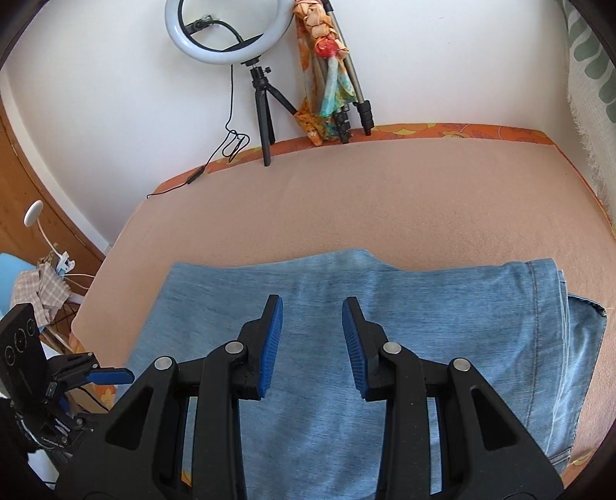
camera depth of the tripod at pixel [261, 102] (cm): 41.1
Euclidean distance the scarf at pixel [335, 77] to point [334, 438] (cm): 46.0
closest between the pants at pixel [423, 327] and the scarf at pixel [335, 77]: pants
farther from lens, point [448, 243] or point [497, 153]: point [497, 153]
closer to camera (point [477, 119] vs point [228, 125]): point [477, 119]
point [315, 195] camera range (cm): 35.6
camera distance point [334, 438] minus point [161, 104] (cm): -35.3
